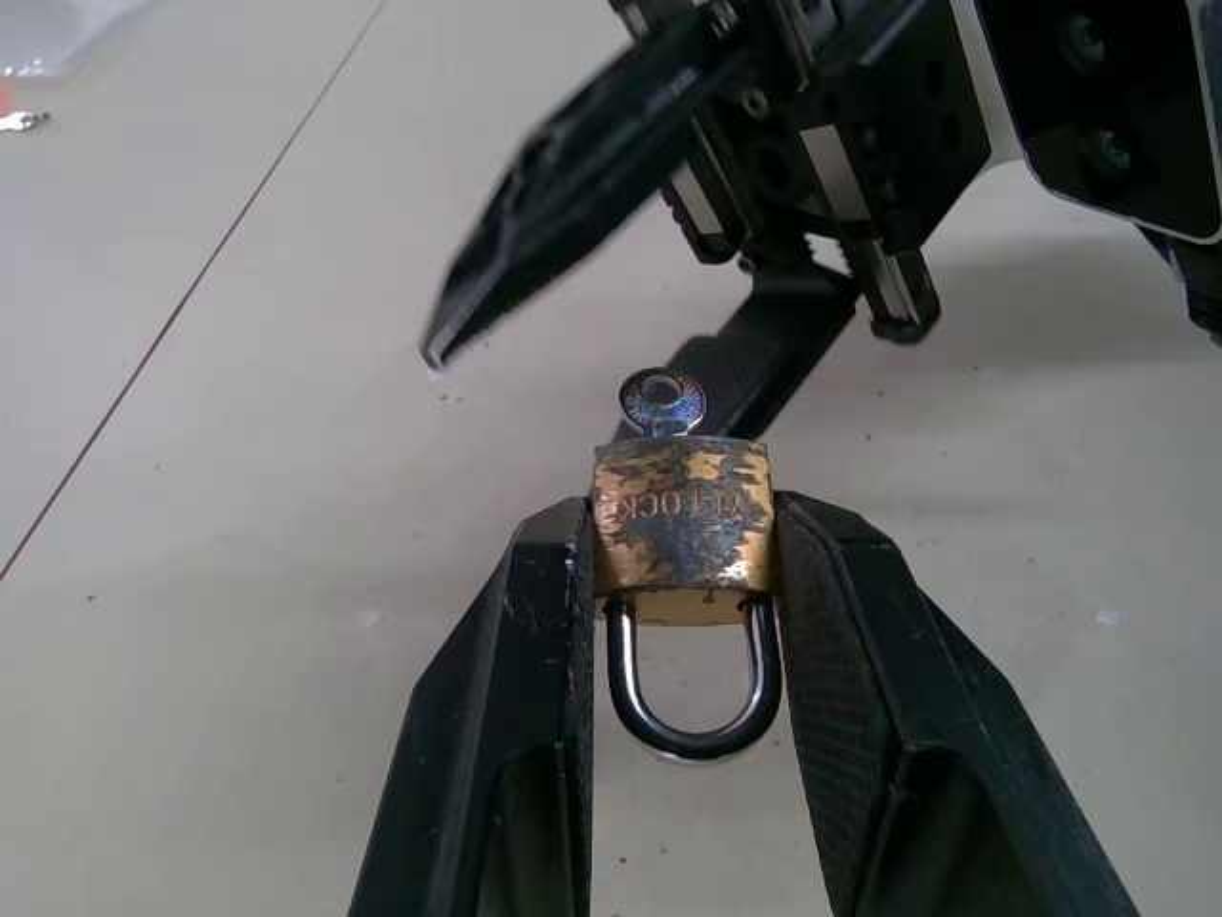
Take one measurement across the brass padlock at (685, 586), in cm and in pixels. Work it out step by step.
Real span ≈ 5.1 cm
Endpoints: (681, 374), (690, 758)
Apparent span = √((690 − 681)² + (758 − 374)²) = 384 px
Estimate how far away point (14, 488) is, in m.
0.21
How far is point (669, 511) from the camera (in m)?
0.09
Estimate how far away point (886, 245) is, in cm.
12.5
